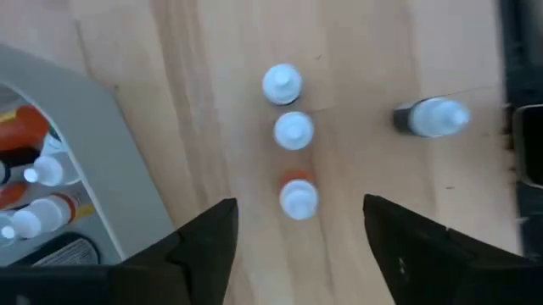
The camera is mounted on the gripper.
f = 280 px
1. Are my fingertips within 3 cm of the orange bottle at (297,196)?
Yes
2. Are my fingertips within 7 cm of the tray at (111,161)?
No
